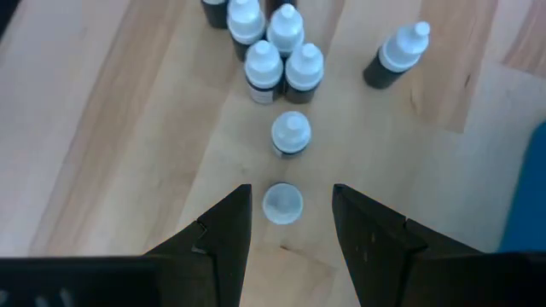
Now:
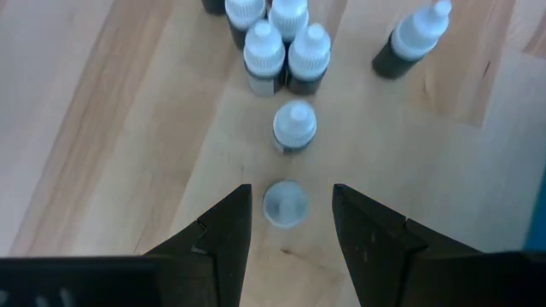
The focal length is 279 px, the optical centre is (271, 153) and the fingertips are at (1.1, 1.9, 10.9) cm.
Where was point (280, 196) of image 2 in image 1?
[278, 196]
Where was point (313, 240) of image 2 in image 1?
[309, 236]
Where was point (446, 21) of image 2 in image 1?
[426, 40]
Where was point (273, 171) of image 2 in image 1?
[272, 174]
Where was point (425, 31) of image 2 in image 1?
[407, 48]
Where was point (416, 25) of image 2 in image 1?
[400, 43]
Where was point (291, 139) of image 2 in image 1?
[288, 145]
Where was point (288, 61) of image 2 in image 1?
[286, 74]
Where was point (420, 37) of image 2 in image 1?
[403, 54]
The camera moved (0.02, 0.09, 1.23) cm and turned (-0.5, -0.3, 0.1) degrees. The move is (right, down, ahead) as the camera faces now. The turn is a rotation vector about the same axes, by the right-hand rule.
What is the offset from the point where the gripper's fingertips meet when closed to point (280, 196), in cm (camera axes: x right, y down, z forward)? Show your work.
Same point in image 1: (278, 196)
Lens distortion: small
With the camera's turn undone = (278, 196) rotated by (0.5, 0.3, -0.1) degrees = (280, 194)
Parallax in y = 194 − 196 = -2 px, too small to triangulate
Estimated depth ≈ 12.3 cm
Right of the camera = (x − centre x) × depth ÷ focal length = (280 − 271) × 12.3 ÷ 279 = 0.4 cm
Down from the camera = (y − centre y) × depth ÷ focal length = (196 − 153) × 12.3 ÷ 279 = 1.9 cm
From the fingertips = (right, down, depth) − fingertips = (0.4, 1.9, 12.3) − (1.1, 1.9, 10.9) = (-0.7, 0.0, 1.4) cm
Would closing now pinch that exact spot? maybe
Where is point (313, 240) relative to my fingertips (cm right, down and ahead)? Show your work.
Same point in image 1: (309, 236)
Lens distortion: small
With the camera's turn undone = (309, 236) rotated by (0.5, 0.3, -0.1) degrees = (311, 233)
Parallax in y = 233 − 240 = -7 px, too small to triangulate
Estimated depth ≈ 13.7 cm
Right of the camera = (x − centre x) × depth ÷ focal length = (313 − 271) × 13.7 ÷ 279 = 2.1 cm
Down from the camera = (y − centre y) × depth ÷ focal length = (240 − 153) × 13.7 ÷ 279 = 4.3 cm
From the fingertips = (right, down, depth) − fingertips = (2.1, 4.3, 13.7) − (1.1, 1.9, 10.9) = (1.0, 2.4, 2.8) cm
Would closing now pinch that exact spot? no
